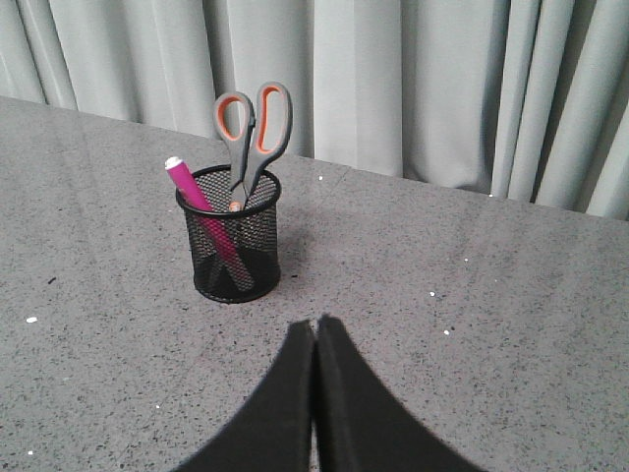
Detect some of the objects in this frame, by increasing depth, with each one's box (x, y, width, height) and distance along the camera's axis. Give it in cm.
pink marker: [165, 156, 90, 135], 39.1 cm
black mesh pen holder: [176, 165, 105, 138], 41.8 cm
scissors with orange handle: [213, 82, 80, 129], 43.2 cm
white curtain: [0, 0, 629, 219], 56.5 cm

